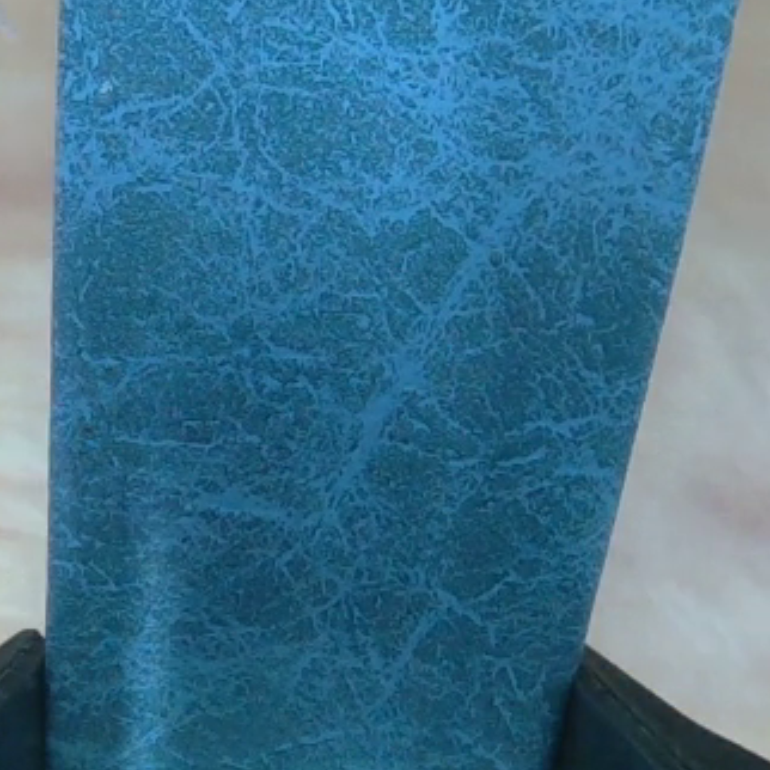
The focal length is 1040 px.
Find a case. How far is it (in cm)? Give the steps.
Location: (357, 398)
Endpoints: (51, 485), (618, 500)
Apparent size = sqrt((618 - 51)^2 + (500 - 485)^2) = 567 px
True size: about 6.3 cm
Depth = focal length * true size / apparent size = 1040 * 6.3 / 567 = 11.6 cm
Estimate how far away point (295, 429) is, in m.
0.111
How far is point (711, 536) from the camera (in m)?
0.174
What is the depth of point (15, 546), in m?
0.186
